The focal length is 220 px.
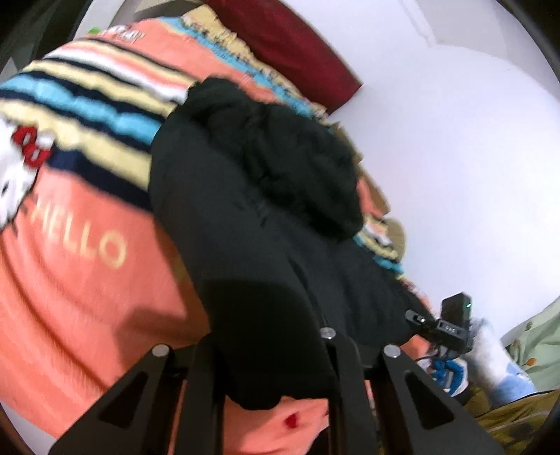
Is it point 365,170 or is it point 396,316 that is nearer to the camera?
point 396,316

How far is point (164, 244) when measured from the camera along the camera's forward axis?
0.575 ft

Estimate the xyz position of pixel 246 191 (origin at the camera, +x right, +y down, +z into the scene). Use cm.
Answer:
(-3.6, -5.5, 25.9)

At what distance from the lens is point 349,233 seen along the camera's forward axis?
1.141ft

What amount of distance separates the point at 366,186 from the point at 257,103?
3.540ft

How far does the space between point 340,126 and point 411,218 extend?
3.586ft

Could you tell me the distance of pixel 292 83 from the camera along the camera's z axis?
1406 millimetres

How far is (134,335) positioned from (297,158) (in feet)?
0.94

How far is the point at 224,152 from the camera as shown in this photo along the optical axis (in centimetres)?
28.4

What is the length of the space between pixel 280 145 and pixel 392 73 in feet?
6.53

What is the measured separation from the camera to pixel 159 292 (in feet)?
0.50

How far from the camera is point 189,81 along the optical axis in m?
0.38

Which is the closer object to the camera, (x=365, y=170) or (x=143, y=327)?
(x=143, y=327)

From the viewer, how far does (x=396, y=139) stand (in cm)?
118.0

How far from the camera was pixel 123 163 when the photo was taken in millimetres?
181

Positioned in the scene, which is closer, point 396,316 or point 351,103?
point 396,316

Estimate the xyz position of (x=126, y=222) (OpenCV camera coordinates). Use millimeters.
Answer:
(-133, -12, 158)
